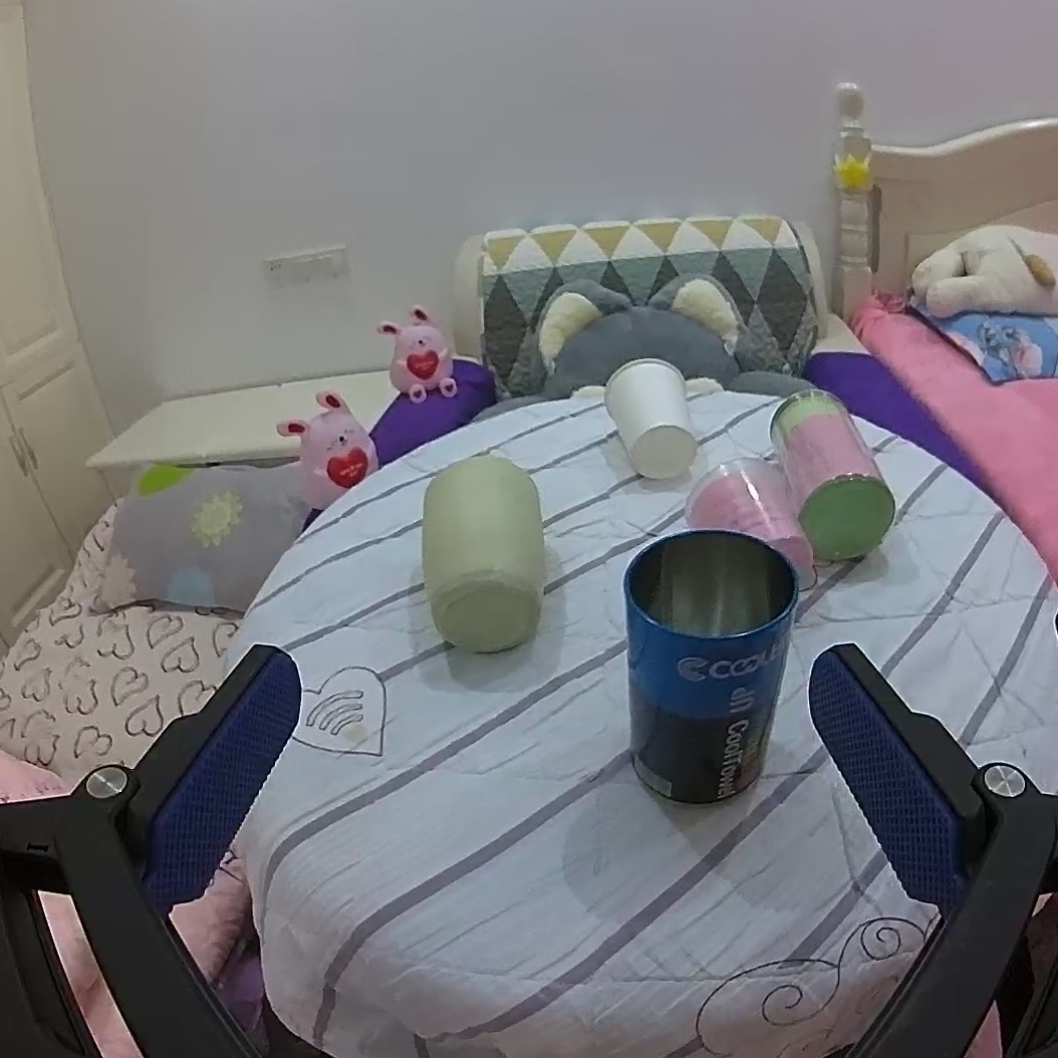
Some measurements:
Which half of the picture would contain the blue metal cup at (708, 675), left or right, after a flip that keeps the left and right edges where they are?

Right.

If the robot turns its camera a little to the right, does the blue metal cup at (708, 675) move toward the middle of the view?

Yes.

If a cord tied at the lens exactly reached the blue metal cup at (708, 675), would it be too short for the white paper cup at (651, 414)?

Yes.

Turning the camera which way, right or left, would fail to move the pink cup at (749, 507) toward the centre of the frame?

Left.

If a sonar at the camera pinged, whose echo would come back last, the white paper cup at (651, 414) or the blue metal cup at (708, 675)?

The white paper cup.

From the camera's view, to catch the pale green cup at (480, 552) before it topples sideways into the pink cup at (749, 507), put the support on its right or left side?

Right.

